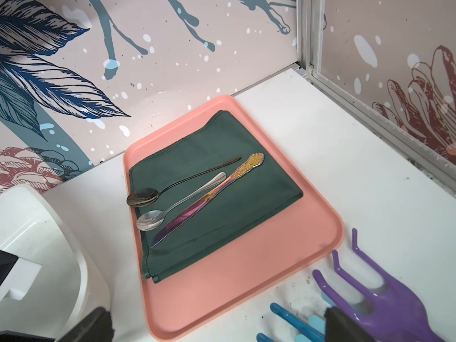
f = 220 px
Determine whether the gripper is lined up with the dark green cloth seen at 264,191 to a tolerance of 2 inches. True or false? false
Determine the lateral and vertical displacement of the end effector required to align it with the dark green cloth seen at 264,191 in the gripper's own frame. right by 2.8 inches / down by 2.2 inches
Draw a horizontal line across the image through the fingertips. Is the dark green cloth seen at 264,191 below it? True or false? false
